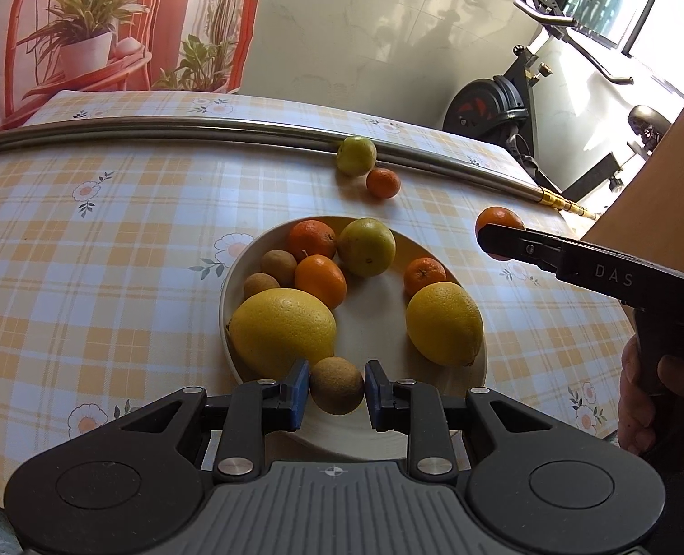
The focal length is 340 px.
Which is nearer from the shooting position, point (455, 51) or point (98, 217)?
point (98, 217)

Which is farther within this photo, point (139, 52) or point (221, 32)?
point (221, 32)

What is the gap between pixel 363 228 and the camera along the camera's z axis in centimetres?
25.5

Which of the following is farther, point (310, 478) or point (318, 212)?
point (318, 212)

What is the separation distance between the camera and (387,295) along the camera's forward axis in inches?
10.83

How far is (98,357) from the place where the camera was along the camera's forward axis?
17.5cm

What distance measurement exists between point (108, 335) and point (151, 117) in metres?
0.26

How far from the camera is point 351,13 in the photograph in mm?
1072

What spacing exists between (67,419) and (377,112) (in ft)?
5.38

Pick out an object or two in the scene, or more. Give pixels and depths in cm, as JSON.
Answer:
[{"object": "brown kiwi", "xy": [337, 385], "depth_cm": 12.8}, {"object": "exercise bike", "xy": [490, 111], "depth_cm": 113.8}, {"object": "orange", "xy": [497, 219], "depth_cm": 20.0}, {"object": "long metal pole", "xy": [161, 133], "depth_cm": 31.9}, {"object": "cream bowl", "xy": [379, 324], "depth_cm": 25.5}, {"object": "green-yellow citrus", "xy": [367, 247], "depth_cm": 25.2}]

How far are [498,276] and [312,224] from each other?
0.22m

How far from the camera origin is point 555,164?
1143mm

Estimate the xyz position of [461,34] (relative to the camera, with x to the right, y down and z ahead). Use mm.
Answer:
(556, -1131, 1198)

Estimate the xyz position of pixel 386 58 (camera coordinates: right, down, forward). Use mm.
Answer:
(201, -975, 1266)

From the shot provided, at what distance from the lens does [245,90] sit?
48.71 inches

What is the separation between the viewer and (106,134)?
296 mm

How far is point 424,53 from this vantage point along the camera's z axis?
1265mm

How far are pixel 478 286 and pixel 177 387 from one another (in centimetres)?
28.4
